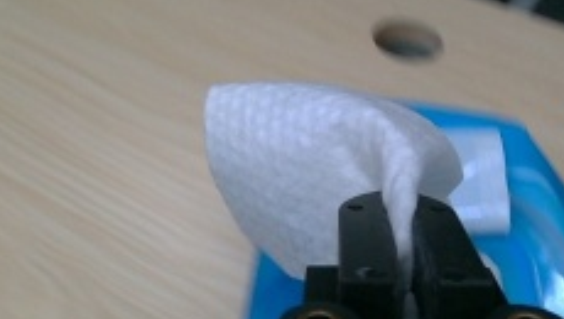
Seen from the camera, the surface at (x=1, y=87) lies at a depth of 332 mm.
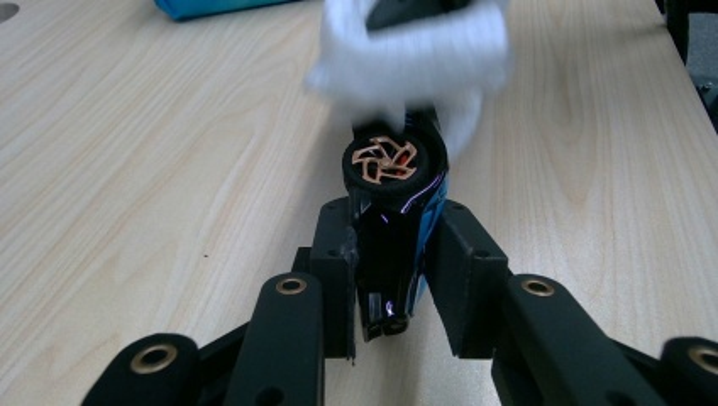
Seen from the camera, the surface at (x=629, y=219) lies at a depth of 153 mm.
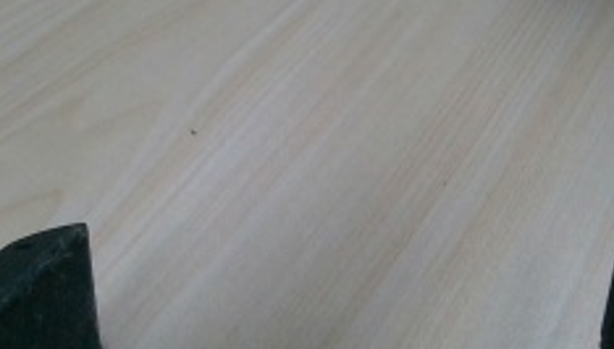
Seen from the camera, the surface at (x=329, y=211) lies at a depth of 156 mm.
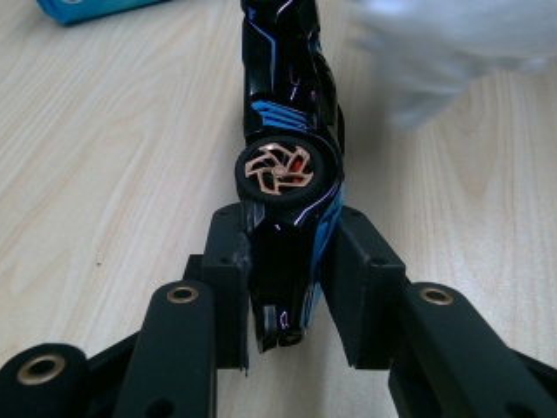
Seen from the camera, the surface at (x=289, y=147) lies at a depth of 84 mm.
